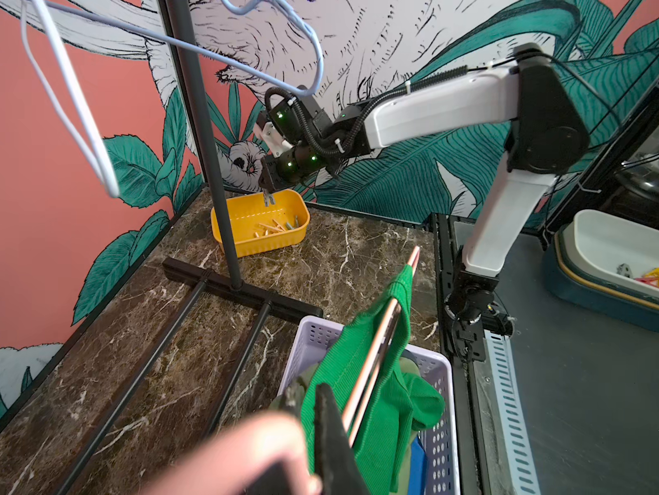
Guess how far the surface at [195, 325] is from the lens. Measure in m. 0.561 metres
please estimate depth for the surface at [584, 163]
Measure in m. 0.698 metres
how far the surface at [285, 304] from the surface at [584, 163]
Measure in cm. 74.7 centimetres
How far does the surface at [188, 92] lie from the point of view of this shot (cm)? 31.7 centimetres
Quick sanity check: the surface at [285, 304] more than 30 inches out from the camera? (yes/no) no
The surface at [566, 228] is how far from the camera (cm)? 67.1 centimetres
